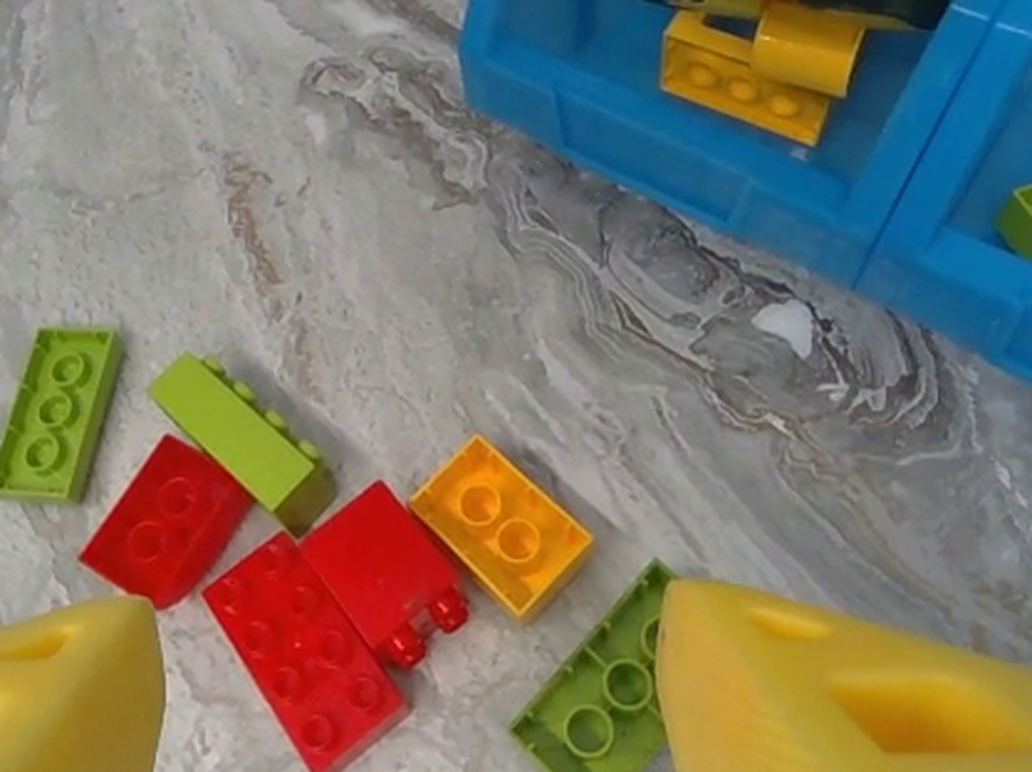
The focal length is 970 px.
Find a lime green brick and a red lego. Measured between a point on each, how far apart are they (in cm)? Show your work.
Lime green brick: pixel (73, 372), depth ≈ 35.6 cm
Red lego: pixel (335, 701), depth ≈ 27.1 cm
Offset in the image plane ≈ 13.2 cm
Depth offset = 35.6 - 27.1 = 8.5 cm
Total distance = √(offset in the image plane² + depth offset²) = √(13.2² + 8.5²) = 15.7 cm
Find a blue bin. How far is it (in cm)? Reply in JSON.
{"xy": [815, 199], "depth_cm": 28.8}
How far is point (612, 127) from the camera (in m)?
0.319
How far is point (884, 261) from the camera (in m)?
0.281
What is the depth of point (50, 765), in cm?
6.7
